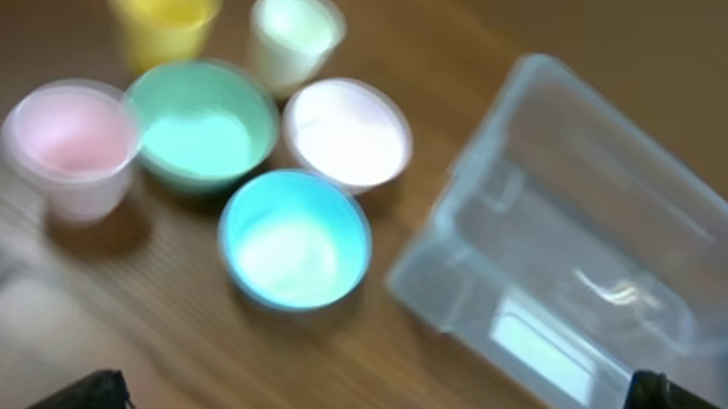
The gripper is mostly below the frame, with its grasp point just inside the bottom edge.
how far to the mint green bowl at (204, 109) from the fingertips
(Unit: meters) 0.439 meters
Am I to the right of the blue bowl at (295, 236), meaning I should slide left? yes
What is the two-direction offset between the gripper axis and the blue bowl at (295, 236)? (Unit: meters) left: 0.074 meters; down: 0.149 meters
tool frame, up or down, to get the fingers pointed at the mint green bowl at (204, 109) down
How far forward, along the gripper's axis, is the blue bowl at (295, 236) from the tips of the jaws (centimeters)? 33.2 centimeters
